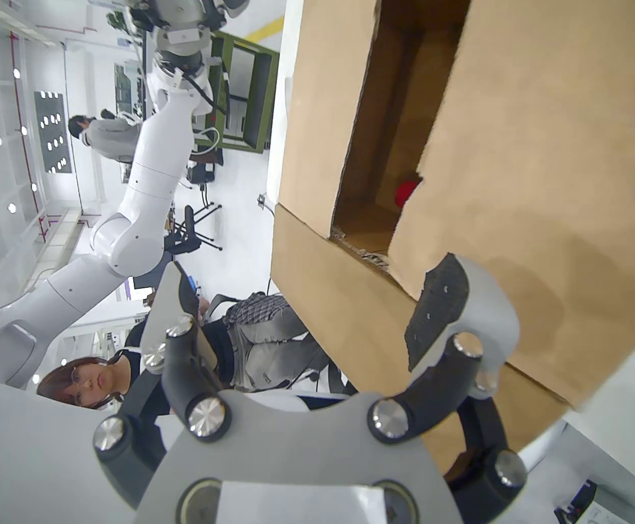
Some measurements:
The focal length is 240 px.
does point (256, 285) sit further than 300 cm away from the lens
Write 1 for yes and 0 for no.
0
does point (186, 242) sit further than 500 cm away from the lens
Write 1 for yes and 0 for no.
0
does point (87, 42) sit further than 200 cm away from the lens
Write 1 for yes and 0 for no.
1
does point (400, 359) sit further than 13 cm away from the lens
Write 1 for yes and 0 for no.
1
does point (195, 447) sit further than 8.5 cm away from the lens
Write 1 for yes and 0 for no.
0
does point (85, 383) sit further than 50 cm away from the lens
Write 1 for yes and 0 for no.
1
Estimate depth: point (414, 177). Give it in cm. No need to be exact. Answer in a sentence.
The z-distance from the camera to point (414, 177) is 32 cm.
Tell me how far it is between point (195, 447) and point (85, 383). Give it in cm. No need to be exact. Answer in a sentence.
In the real scene, point (195, 447) and point (85, 383) are separated by 101 cm, point to point.
